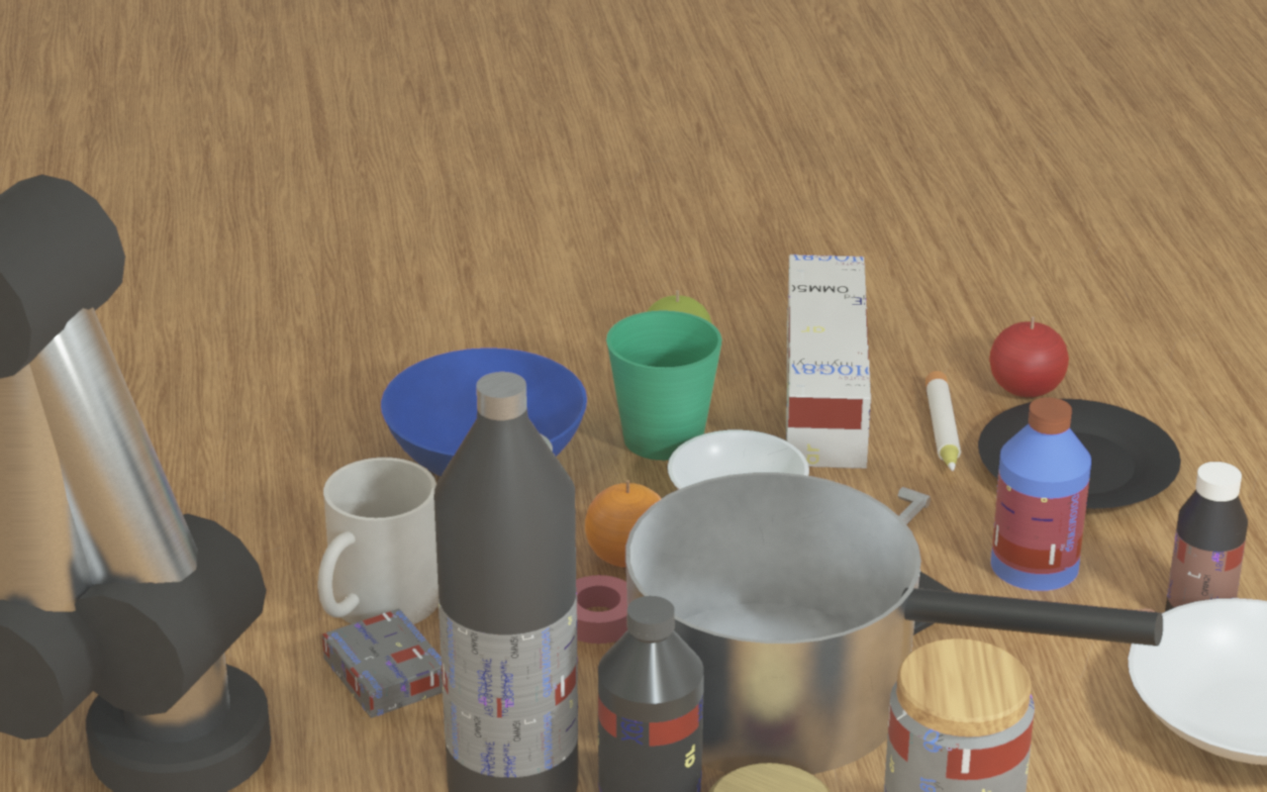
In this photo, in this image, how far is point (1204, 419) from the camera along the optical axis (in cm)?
212.2

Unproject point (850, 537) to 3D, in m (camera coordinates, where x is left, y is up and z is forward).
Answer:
(-0.154, -0.100, 1.846)

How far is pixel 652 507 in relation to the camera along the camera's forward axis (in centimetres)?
181.0

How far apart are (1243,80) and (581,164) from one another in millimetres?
704

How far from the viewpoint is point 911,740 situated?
5.224 ft

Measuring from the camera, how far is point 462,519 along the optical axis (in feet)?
5.198

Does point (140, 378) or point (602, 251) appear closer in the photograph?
point (140, 378)

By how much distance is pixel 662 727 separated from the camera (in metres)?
1.646

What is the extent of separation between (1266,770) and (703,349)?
573mm

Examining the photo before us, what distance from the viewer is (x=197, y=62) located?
8.876 feet

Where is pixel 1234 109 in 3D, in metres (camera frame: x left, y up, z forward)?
(-0.605, 0.288, 2.615)

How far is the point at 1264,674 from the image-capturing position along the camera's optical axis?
1.830 meters

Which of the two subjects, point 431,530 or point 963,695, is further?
point 431,530

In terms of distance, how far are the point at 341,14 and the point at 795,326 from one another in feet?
2.950

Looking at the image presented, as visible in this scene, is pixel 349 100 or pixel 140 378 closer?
pixel 140 378

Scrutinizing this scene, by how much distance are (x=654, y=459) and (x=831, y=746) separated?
15.64 inches

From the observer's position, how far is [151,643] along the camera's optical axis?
5.404 feet
